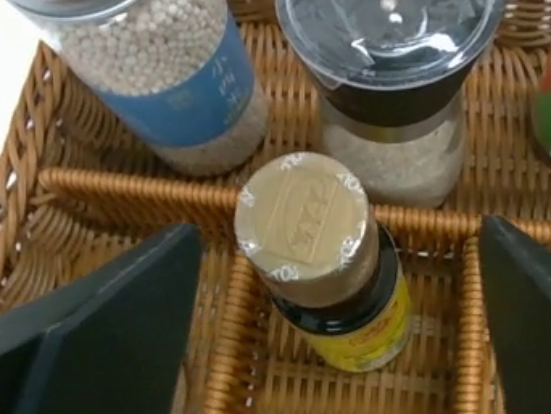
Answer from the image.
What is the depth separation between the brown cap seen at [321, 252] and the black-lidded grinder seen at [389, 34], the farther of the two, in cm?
3.2 cm

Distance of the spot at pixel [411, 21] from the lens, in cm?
16.2 cm

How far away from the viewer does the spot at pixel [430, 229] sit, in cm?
22.6 cm

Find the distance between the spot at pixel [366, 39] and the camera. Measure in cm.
16.3 cm

